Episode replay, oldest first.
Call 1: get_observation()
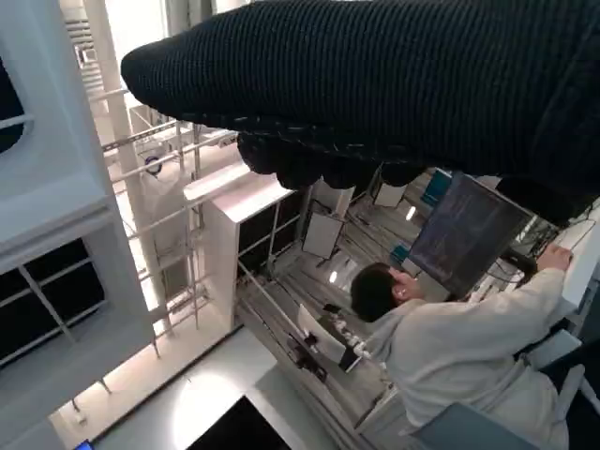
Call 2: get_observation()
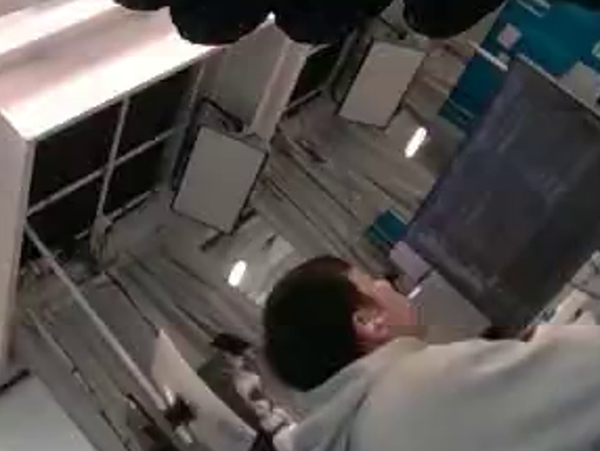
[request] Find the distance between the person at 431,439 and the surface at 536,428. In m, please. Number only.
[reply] 0.116
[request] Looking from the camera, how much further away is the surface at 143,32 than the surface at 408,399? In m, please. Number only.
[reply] 1.567
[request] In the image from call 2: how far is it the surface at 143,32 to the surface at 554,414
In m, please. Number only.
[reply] 1.981
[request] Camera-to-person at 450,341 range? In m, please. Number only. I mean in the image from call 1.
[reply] 0.944
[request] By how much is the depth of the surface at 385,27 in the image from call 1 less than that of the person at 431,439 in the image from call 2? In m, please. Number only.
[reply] 0.946
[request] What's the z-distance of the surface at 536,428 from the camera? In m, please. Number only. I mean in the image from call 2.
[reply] 0.959
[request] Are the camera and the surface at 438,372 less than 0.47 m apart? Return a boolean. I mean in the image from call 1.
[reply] false
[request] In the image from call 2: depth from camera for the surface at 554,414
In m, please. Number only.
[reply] 0.951
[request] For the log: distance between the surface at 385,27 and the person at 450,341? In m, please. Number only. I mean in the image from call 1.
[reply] 1.014
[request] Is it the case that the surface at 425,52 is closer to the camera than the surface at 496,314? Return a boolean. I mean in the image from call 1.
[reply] true
